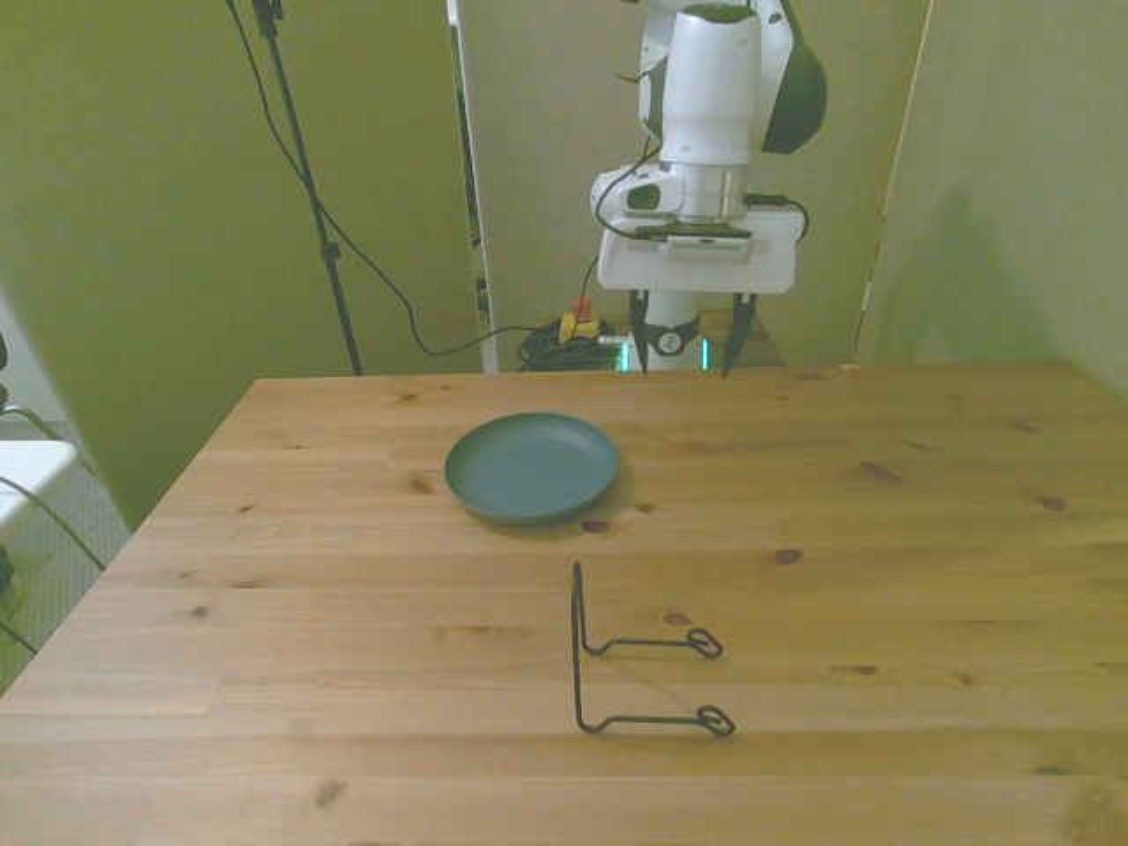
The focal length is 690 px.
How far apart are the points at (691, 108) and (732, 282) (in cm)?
17.3
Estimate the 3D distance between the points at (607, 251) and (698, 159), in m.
0.122
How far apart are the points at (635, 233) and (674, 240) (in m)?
0.040
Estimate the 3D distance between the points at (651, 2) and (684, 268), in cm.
37.2
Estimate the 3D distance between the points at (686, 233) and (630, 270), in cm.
6.7
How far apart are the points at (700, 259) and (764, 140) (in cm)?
14.4
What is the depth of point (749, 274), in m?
0.696
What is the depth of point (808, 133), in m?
0.704
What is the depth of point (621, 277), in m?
0.706
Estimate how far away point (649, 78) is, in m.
0.682
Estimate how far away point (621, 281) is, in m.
0.708
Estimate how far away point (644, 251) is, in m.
0.696
